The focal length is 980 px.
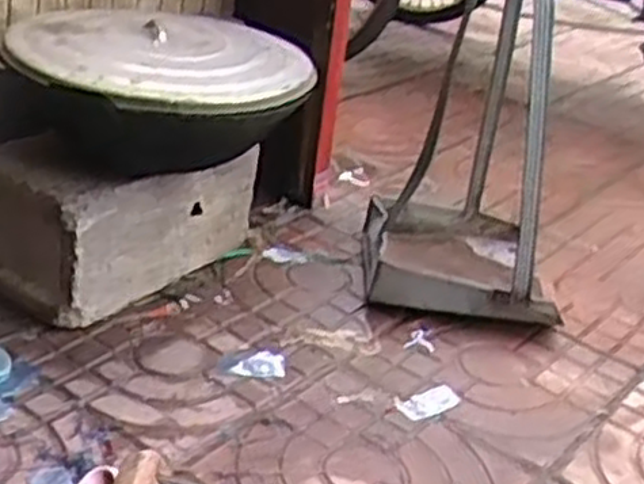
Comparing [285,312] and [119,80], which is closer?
[119,80]

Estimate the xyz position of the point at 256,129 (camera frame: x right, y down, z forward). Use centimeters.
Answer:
(-8.2, -14.2, 123.9)

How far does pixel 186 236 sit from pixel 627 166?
1.141m

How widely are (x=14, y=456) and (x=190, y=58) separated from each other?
0.502 m

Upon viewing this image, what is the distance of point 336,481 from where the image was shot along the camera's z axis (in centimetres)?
109.0

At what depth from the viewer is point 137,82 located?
1.100 metres

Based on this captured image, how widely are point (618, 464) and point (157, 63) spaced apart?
731mm

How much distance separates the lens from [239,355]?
1273 millimetres

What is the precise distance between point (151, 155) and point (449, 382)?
0.494m

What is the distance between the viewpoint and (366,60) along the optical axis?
256.4cm

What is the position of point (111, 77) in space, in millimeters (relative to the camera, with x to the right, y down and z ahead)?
(-237, -185, 1101)

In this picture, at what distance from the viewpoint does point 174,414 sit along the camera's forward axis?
45.37 inches

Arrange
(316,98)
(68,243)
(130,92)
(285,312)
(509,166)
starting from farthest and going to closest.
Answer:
(509,166) → (316,98) → (285,312) → (68,243) → (130,92)

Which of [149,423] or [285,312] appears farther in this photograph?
[285,312]

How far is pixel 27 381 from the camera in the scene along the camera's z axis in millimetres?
1171

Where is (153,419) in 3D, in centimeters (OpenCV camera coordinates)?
(-19.7, 20.9, 114.0)

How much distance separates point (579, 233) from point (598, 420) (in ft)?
1.585

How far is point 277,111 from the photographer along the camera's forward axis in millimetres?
1230

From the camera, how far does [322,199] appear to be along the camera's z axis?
1.674 metres

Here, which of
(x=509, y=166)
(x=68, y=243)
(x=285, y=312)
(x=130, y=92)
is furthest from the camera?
(x=509, y=166)

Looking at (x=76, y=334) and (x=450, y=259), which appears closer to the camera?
(x=76, y=334)

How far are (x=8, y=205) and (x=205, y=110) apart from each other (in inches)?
12.05

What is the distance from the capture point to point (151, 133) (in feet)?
3.669
